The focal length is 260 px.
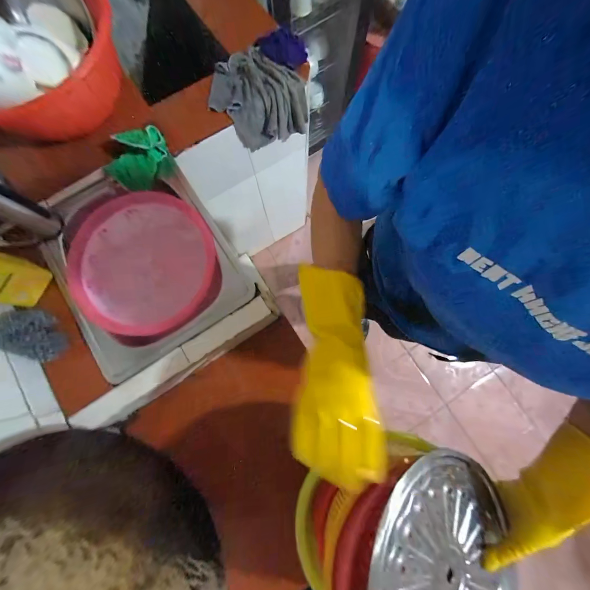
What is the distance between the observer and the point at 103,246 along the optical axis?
0.60m

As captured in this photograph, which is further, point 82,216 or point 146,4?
point 146,4

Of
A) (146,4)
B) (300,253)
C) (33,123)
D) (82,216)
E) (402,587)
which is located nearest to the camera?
(402,587)

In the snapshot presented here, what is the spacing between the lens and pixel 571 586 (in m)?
1.22

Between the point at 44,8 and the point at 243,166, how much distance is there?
503 millimetres

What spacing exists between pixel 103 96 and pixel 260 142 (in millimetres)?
354

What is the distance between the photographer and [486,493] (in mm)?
409

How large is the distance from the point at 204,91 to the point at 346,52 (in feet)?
2.88

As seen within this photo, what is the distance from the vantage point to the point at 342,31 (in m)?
1.10

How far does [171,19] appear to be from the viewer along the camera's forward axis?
875 millimetres

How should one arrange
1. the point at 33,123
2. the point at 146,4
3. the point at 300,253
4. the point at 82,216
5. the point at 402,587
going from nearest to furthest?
the point at 402,587, the point at 33,123, the point at 82,216, the point at 146,4, the point at 300,253

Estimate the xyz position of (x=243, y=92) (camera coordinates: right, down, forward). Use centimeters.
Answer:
(-12.5, -48.9, 62.0)

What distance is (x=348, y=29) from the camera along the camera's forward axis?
110.6 cm

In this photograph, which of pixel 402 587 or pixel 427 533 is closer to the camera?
pixel 402 587

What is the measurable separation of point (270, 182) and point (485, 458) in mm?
1566

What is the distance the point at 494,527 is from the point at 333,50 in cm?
164.4

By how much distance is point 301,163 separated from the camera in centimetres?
93.6

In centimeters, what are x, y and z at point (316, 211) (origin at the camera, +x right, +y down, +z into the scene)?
(3.6, -13.7, 42.1)

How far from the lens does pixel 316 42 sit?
1.08 m

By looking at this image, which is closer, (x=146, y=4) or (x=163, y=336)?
(x=163, y=336)

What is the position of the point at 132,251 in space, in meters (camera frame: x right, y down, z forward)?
(-0.398, -0.106, 0.628)

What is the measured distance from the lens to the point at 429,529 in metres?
0.35

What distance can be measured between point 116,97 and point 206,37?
68.0 centimetres
